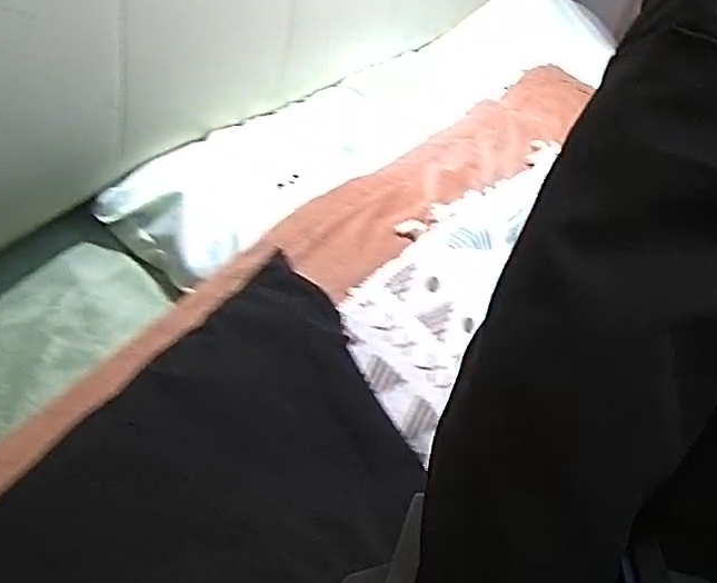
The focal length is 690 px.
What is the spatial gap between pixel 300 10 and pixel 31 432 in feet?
1.507

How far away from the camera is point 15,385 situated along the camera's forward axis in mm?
418

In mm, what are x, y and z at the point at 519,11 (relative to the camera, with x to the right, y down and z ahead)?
(248, -471, 1054)

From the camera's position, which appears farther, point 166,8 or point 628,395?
point 166,8

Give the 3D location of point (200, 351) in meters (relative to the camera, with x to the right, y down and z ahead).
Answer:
(-0.098, 0.035, 0.414)

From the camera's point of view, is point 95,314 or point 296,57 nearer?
point 95,314

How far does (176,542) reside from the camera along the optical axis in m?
0.311

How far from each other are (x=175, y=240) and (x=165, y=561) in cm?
27.1

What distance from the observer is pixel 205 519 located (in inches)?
12.96

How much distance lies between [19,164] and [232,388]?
214 millimetres

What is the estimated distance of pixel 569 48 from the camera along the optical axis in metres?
1.060

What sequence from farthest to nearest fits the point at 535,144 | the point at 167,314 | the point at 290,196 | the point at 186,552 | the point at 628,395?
the point at 535,144 → the point at 290,196 → the point at 167,314 → the point at 186,552 → the point at 628,395

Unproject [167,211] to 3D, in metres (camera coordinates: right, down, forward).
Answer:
(-0.151, -0.062, 0.520)

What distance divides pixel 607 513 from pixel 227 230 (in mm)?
459

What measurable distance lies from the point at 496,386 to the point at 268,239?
42.8 centimetres

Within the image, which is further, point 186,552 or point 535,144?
point 535,144

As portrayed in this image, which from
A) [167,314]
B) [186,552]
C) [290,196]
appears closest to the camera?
[186,552]

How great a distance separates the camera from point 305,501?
365mm

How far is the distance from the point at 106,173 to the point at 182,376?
0.204 m

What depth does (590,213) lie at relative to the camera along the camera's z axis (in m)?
0.097

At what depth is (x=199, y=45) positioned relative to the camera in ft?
1.731

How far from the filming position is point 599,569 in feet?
0.265

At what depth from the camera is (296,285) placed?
18.36 inches
